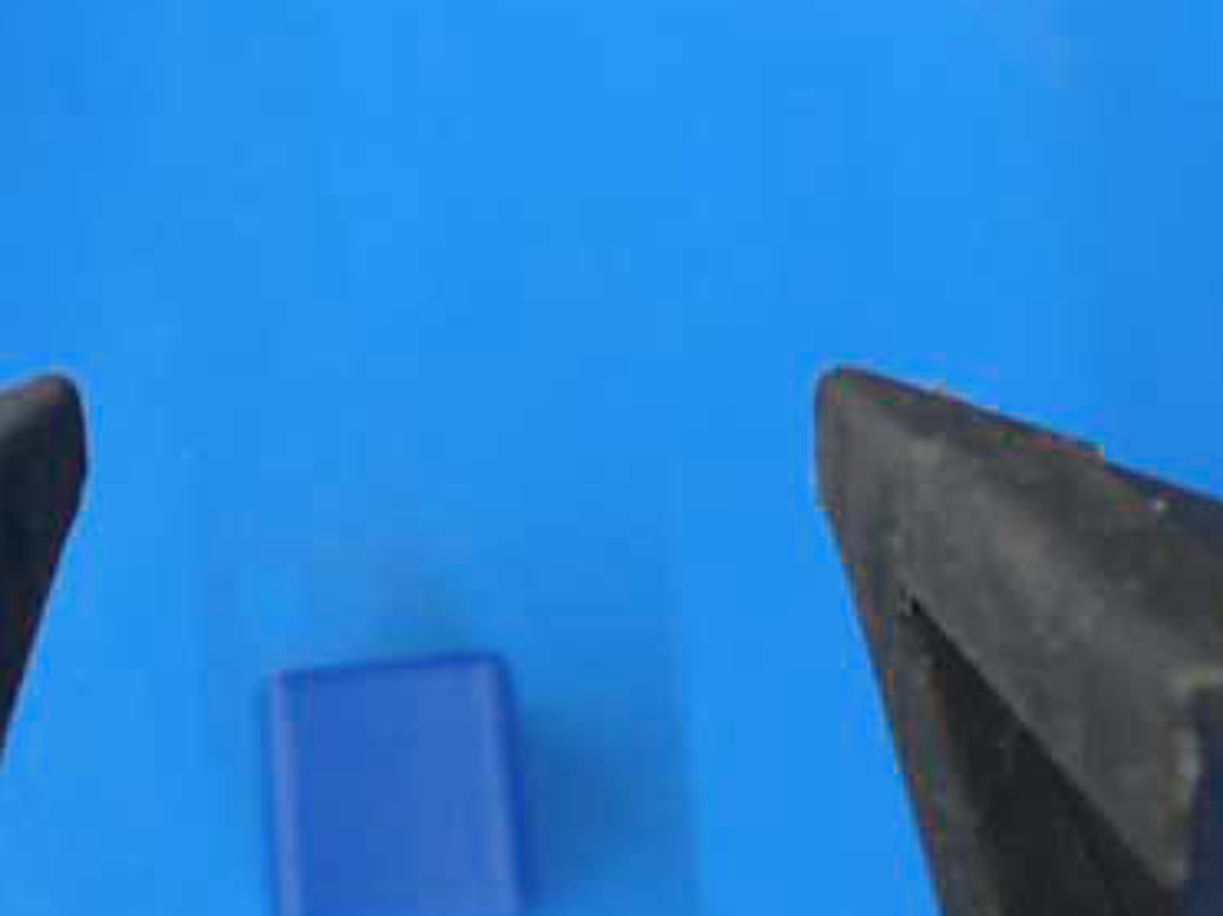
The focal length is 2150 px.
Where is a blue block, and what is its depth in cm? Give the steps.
Position in the image: (393, 752)
Edge pixels: (276, 815), (519, 795)
Span in pixels = sqrt((519 - 276)**2 + (815 - 795)**2) = 244 px
True span ~ 3.7 cm
Depth = focal length * true span / span in pixels = 2150 * 3.7 / 244 = 32.6 cm
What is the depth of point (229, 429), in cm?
37.8
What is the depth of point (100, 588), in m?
0.367
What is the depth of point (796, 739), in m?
0.366
